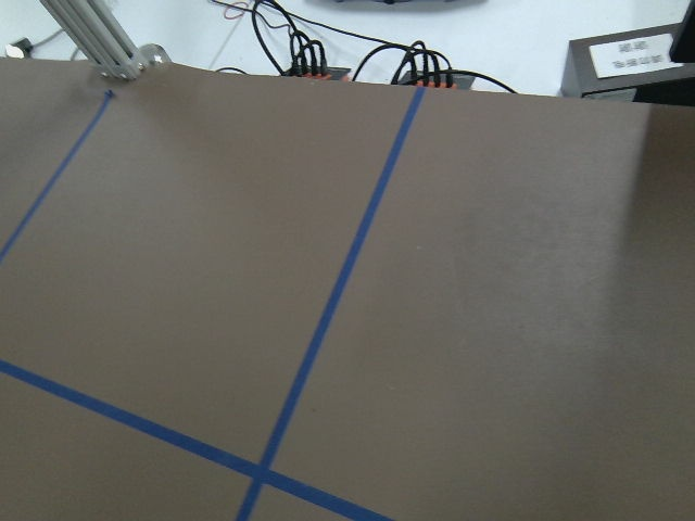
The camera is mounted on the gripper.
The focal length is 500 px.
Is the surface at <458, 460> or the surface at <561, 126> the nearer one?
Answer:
surface at <458, 460>
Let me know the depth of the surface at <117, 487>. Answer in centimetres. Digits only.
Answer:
40.0
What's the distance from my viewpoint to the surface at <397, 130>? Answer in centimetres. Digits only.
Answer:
50.5
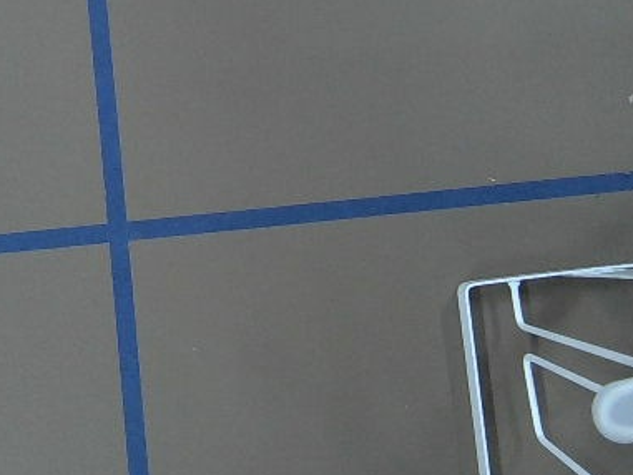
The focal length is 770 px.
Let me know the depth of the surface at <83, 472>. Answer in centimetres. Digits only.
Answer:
39.3
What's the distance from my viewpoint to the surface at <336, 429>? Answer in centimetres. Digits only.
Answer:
40.4
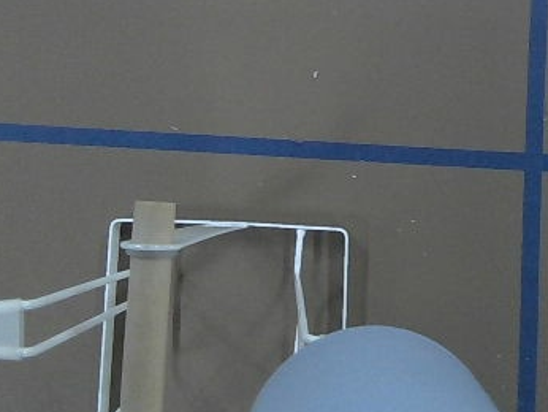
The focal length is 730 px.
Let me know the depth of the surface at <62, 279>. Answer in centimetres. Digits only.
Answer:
43.5
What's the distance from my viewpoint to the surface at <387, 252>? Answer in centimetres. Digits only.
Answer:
41.2
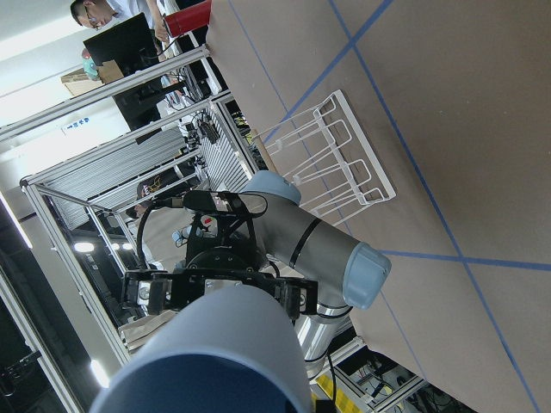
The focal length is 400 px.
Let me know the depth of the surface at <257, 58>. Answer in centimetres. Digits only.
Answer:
102.6
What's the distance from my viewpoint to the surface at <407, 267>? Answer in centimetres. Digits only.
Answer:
84.3
